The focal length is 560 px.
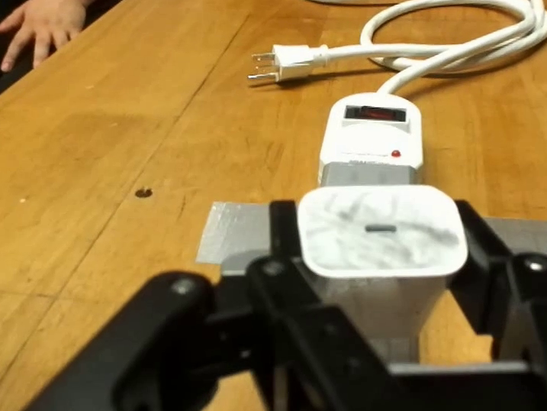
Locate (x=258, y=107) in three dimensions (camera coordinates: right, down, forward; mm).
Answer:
(-11, -70, 401)

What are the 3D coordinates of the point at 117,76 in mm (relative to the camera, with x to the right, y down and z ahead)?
(-127, -106, 462)

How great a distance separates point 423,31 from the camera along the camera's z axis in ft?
1.591

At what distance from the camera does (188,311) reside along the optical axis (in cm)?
10.7

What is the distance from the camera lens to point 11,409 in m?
0.198

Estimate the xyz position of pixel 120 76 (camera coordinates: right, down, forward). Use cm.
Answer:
(-12.5, -10.6, 46.2)

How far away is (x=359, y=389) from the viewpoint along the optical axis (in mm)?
83

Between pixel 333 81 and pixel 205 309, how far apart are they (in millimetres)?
340

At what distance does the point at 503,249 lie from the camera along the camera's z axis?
0.473 feet

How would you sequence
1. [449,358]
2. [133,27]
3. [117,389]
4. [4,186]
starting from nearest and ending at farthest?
[117,389] < [449,358] < [4,186] < [133,27]

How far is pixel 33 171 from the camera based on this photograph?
0.342 meters

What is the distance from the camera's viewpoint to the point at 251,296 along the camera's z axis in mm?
120

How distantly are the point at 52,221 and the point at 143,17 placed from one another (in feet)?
1.139

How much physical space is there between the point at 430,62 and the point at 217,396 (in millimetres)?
279

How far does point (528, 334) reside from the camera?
0.358 feet

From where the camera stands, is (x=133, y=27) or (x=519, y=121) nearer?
(x=519, y=121)

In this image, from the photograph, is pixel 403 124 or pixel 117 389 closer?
pixel 117 389

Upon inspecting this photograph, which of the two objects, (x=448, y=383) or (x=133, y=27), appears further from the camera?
(x=133, y=27)

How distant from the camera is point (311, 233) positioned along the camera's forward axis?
0.152m

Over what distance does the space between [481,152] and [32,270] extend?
0.835 ft

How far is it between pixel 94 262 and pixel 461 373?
0.205 meters

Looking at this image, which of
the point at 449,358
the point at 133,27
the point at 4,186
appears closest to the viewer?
the point at 449,358

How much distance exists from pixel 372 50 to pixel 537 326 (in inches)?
13.50
